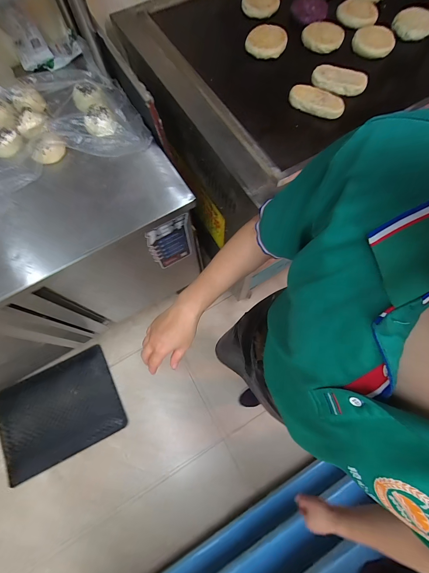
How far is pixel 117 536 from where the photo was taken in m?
1.186

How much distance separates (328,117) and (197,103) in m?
0.356

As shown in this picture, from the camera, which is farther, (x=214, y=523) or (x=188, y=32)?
(x=214, y=523)

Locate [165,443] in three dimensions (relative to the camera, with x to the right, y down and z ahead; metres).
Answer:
(-0.247, 0.788, 1.306)

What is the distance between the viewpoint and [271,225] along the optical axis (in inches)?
14.48

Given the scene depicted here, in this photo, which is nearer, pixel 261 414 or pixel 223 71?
pixel 223 71

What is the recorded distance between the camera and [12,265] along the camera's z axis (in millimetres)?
706

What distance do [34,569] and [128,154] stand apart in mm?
1725

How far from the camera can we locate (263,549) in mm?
886

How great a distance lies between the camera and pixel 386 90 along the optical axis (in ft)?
2.432

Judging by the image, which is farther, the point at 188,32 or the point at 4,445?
the point at 4,445

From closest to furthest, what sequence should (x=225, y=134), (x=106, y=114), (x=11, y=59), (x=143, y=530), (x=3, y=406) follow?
(x=225, y=134), (x=106, y=114), (x=11, y=59), (x=143, y=530), (x=3, y=406)

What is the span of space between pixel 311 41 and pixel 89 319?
48.77 inches

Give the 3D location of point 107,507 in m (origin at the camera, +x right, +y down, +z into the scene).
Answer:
(-0.500, 1.027, 1.213)

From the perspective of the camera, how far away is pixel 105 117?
777 mm

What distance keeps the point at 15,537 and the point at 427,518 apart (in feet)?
5.616

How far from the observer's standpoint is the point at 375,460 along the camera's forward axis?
216 mm

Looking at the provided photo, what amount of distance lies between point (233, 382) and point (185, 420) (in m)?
0.312

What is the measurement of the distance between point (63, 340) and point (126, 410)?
0.526 metres

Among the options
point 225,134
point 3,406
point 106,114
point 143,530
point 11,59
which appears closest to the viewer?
point 225,134

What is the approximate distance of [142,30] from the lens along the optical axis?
86.6cm

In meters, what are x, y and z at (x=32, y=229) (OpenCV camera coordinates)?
(-0.520, -0.163, 0.742)

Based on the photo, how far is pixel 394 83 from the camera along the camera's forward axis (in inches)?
29.06
